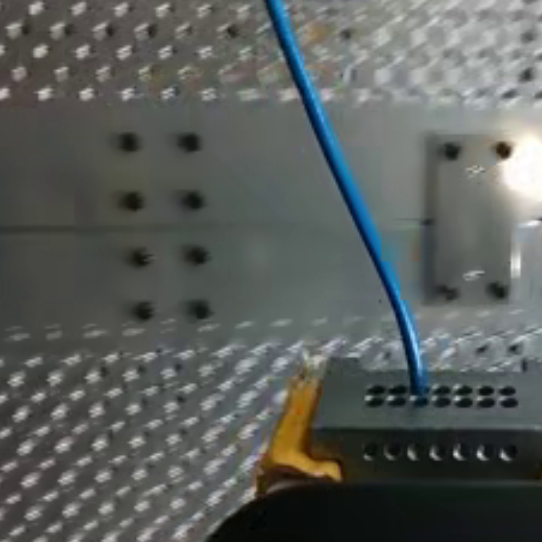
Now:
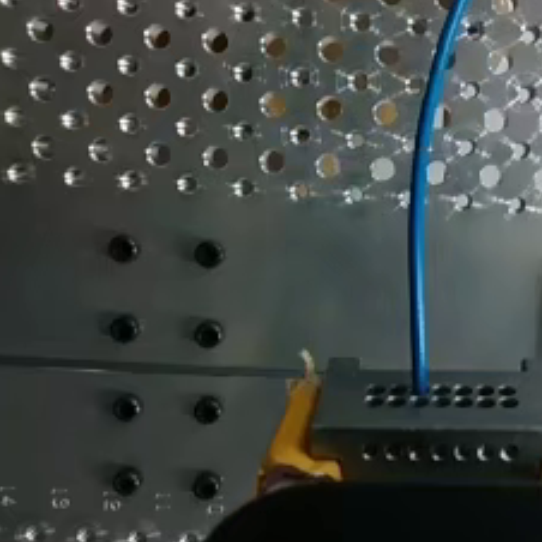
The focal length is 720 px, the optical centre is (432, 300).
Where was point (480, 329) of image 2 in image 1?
[383, 183]
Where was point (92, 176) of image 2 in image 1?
[99, 87]
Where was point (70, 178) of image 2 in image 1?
[84, 89]
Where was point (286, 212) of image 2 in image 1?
[241, 106]
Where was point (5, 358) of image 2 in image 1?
[46, 224]
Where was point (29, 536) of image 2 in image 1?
[75, 352]
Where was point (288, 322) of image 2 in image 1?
[250, 185]
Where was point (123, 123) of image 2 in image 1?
[119, 47]
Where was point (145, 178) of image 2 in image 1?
[138, 87]
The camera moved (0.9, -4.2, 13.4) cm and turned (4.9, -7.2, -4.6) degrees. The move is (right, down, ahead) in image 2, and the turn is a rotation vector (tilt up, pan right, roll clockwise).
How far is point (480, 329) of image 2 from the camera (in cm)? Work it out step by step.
Match in image 1: (383, 183)
Lens distortion: small
Without the rotation = (383, 183) rotated by (-4.9, 7.2, 4.6) degrees = (481, 246)
Shift in y = 246 - 329 = -83 px
Pixels from centre = 246 - 300 = -54 px
Depth = (focal length * move down - pixels from centre * move ahead) / shift = (720 * (-4.2) - (-54) * 13.4) / (-83) = (-3024 - (-723.6)) / (-83) = -2300.4 / (-83) = 27.7 cm
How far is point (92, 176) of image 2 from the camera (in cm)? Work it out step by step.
Match in image 1: (99, 87)
Lens distortion: small
Without the rotation = (99, 87) rotated by (-4.9, 7.2, 4.6) degrees = (223, 140)
Shift in x = 223 - 92 = 131 px
Pixels from centre = 223 - 432 = -209 px
Depth = (focal length * move right - pixels from centre * move ahead) / shift = (720 * 0.9 - (-209) * 13.4) / 131 = (648 - (-2800.6)) / 131 = 3448.6 / 131 = 26.3 cm
